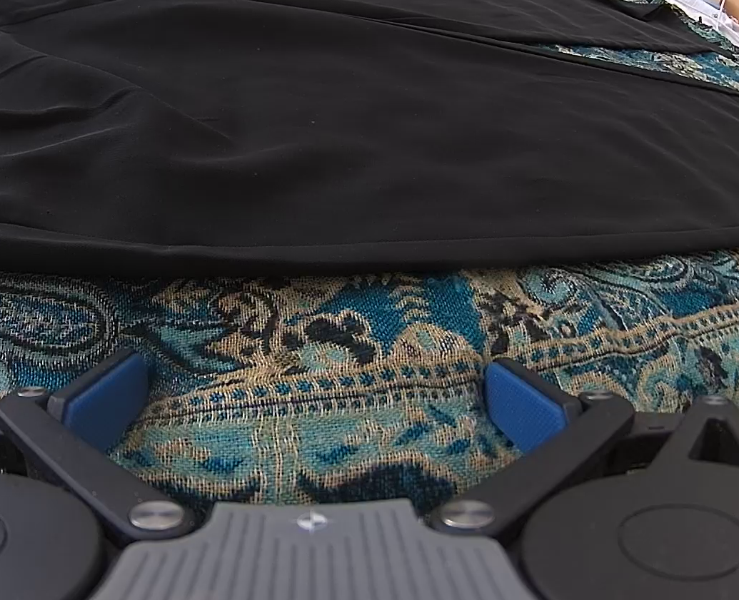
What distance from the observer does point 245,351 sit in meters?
0.14

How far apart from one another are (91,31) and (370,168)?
186 millimetres

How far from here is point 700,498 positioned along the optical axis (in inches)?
2.28

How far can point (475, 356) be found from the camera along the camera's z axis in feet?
0.49

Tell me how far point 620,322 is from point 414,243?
77 mm

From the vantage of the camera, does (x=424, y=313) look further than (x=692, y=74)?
No

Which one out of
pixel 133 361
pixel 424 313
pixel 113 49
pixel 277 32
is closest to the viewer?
pixel 133 361

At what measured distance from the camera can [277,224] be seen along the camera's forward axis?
179 millimetres

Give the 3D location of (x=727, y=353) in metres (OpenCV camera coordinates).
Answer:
(0.135, 0.024, 0.169)

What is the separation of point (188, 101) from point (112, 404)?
16.4 centimetres

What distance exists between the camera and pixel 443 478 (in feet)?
0.41

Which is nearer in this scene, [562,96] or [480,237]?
[480,237]

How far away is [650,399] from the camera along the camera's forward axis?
0.15 m

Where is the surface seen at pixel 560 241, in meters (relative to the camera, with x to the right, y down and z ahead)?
(0.072, -0.020, 0.190)

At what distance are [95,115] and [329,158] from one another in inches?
4.15

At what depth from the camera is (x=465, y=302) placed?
0.538 ft

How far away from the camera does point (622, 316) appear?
172 millimetres

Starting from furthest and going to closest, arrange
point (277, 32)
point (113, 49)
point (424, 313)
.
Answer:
point (277, 32) → point (113, 49) → point (424, 313)

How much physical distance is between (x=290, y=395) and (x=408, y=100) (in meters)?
0.18

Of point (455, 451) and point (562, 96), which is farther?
point (562, 96)

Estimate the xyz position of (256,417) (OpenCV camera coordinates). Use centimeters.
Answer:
(-2.7, 3.0, 13.0)

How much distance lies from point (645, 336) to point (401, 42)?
234mm

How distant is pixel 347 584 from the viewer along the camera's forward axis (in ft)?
0.16
